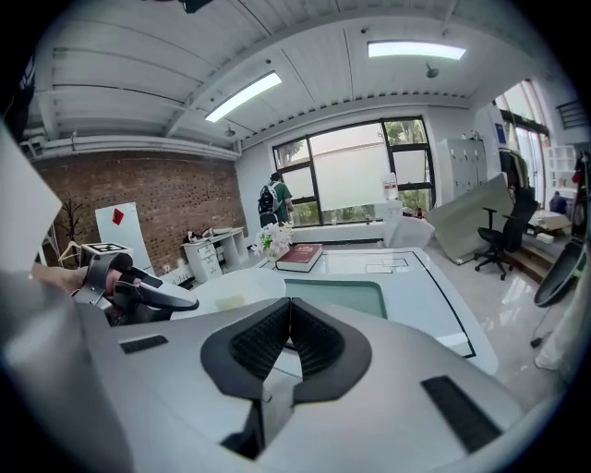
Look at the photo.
Looking at this photo, is pixel 270,160 or pixel 395,315 farther from where the picture was taken?
A. pixel 270,160 B. pixel 395,315
A. pixel 270,160

Please report the distance between the lens and pixel 395,215.
A. 1.22 meters B. 2.09 meters
B. 2.09 meters

How much is the distance from pixel 395,315 to pixel 323,210?
A. 10.31 meters B. 18.78 meters C. 5.66 meters D. 3.11 meters
D. 3.11 meters

Is the camera more than 5.4 meters away from pixel 323,210?
A. No B. Yes
A. No

